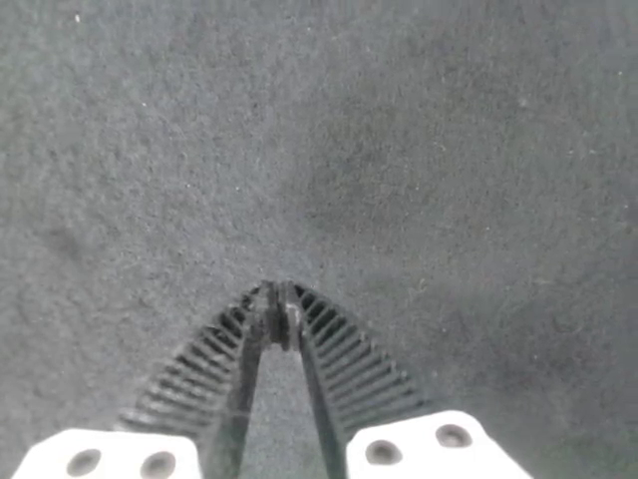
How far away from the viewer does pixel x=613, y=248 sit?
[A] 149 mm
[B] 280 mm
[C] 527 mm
[A] 149 mm
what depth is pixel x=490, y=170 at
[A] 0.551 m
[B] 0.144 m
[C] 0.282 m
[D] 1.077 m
[B] 0.144 m
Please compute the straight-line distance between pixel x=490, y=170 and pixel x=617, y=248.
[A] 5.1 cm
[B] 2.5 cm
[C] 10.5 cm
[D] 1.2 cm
[A] 5.1 cm
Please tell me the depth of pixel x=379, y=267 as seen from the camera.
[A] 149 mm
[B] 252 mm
[A] 149 mm
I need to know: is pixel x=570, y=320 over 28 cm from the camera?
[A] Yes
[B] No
[B] No
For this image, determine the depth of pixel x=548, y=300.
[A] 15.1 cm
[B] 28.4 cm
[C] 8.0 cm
[A] 15.1 cm
